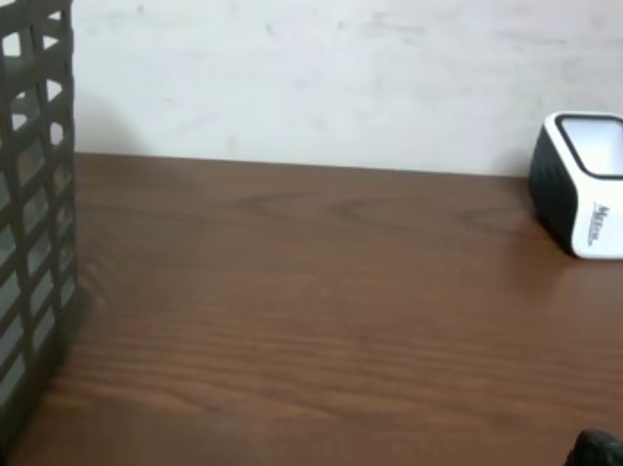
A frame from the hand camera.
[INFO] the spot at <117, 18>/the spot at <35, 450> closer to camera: The spot at <35, 450>.
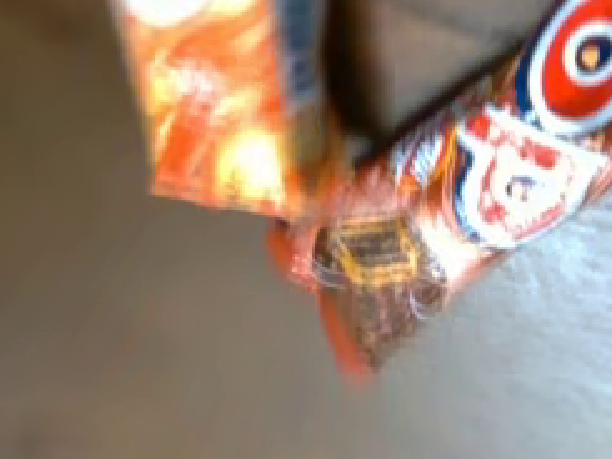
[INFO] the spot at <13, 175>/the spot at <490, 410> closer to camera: The spot at <490, 410>.
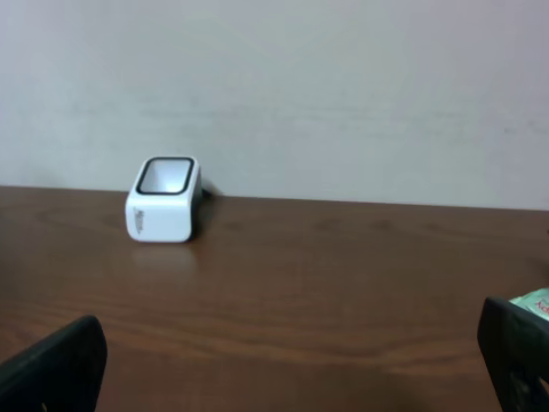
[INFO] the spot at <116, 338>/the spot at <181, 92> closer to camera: The spot at <116, 338>.
